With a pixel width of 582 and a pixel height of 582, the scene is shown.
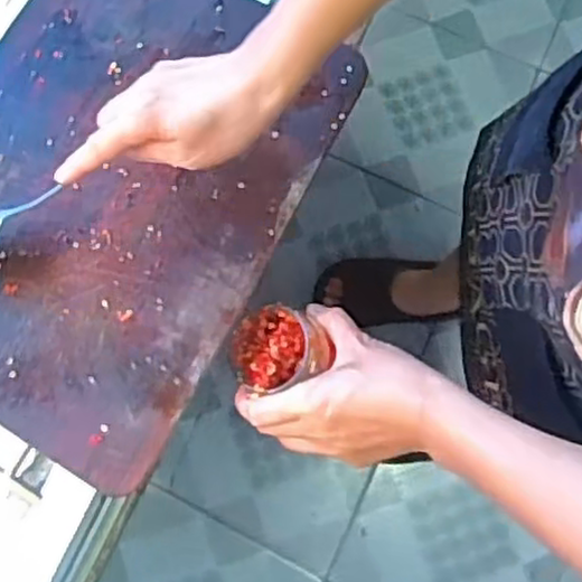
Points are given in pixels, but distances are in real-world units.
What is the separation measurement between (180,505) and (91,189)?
0.873m

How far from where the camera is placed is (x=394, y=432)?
0.529 meters

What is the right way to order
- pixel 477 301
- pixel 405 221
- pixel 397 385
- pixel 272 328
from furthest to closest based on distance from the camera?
pixel 405 221 → pixel 477 301 → pixel 272 328 → pixel 397 385

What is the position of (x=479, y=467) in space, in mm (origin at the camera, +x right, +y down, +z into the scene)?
(100, 91, 463)

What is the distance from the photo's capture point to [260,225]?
0.541 m

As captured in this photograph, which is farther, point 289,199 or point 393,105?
point 393,105

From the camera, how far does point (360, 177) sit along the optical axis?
4.449 feet

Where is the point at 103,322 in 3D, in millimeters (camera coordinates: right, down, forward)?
(-127, 21, 527)

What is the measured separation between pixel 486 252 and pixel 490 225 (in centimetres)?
2.9

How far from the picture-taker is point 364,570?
4.308ft

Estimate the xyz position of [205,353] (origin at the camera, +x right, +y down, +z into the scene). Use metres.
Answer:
(-0.059, 0.039, 0.534)

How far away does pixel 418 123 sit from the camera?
54.60 inches

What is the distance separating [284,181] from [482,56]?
988 mm

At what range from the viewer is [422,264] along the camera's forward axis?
1314 millimetres

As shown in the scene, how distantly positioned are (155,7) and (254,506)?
3.086 feet

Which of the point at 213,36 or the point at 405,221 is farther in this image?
the point at 405,221

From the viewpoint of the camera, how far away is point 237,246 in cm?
53.8

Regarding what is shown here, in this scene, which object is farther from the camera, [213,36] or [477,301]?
[477,301]

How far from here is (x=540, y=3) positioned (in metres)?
1.472

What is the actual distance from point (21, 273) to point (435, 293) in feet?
2.875

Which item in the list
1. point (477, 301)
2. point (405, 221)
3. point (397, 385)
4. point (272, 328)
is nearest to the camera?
point (397, 385)

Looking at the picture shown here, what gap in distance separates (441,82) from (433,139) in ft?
0.353

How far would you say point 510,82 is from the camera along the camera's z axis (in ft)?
4.611
